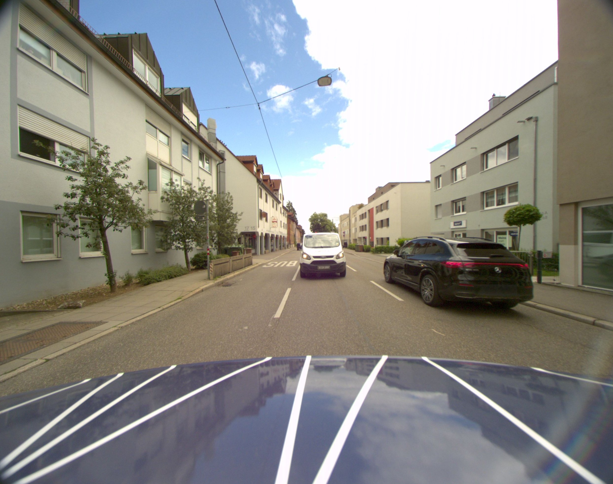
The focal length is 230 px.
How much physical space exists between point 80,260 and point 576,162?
52.1ft

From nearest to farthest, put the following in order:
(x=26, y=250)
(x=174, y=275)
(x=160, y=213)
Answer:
(x=26, y=250), (x=174, y=275), (x=160, y=213)

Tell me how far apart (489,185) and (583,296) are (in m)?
11.8

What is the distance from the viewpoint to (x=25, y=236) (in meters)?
6.60

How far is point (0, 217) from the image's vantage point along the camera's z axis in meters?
5.79

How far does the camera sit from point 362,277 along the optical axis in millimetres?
10374

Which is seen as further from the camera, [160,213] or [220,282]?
[160,213]

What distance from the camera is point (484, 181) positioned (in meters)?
15.6

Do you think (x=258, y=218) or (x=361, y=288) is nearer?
(x=361, y=288)

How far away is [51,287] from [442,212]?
25.3 metres

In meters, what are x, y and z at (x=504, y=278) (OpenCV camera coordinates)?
(3.23, 0.60, 3.62)

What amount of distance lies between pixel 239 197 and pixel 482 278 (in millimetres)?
26235

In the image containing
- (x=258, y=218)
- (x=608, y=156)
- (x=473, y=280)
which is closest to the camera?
(x=473, y=280)

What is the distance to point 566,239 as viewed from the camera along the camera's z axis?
6835 mm

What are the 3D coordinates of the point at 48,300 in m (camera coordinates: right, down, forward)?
(-7.60, 1.72, 6.74)

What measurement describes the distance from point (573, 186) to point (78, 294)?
52.2 ft

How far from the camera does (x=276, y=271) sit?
13.1 metres

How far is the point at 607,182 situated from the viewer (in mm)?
5784

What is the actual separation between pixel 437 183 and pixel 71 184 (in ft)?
82.4

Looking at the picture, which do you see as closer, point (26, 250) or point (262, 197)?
point (26, 250)

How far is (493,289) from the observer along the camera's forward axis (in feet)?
11.8

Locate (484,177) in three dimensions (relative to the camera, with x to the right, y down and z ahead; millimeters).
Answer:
(12493, -4519, 15594)

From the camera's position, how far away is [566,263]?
684cm
